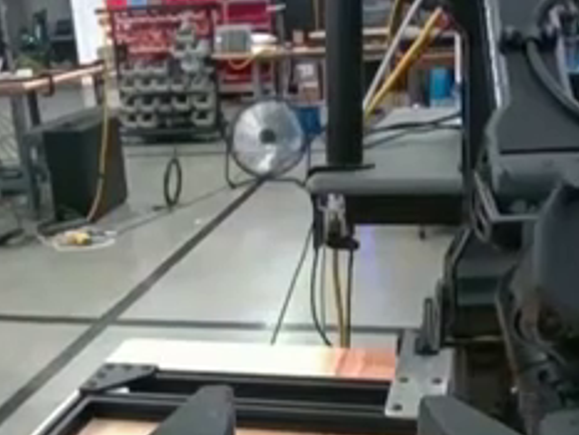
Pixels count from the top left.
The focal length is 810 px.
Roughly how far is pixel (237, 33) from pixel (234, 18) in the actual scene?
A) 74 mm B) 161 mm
B
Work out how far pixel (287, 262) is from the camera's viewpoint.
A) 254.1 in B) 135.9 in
B
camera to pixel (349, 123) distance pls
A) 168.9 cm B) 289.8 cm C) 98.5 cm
C
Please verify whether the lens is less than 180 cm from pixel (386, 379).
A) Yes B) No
A
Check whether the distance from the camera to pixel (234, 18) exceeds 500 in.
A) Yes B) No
B
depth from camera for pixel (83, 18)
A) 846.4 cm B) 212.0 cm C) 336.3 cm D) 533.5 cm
D
